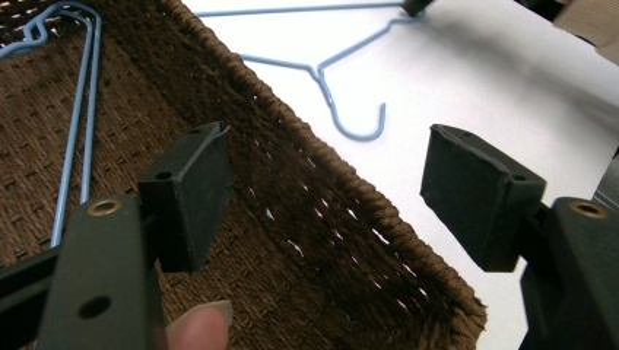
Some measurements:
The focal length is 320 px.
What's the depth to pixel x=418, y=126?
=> About 12.5 inches from the camera.
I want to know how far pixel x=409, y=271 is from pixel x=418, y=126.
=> Somewhere around 8.9 inches.
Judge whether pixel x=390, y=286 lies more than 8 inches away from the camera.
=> no
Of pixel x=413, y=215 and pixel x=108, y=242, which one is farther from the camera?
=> Pixel x=413, y=215 is further.
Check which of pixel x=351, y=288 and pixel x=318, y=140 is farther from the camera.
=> Pixel x=351, y=288, I'd say.
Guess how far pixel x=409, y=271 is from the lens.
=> Depth: 4.9 inches.
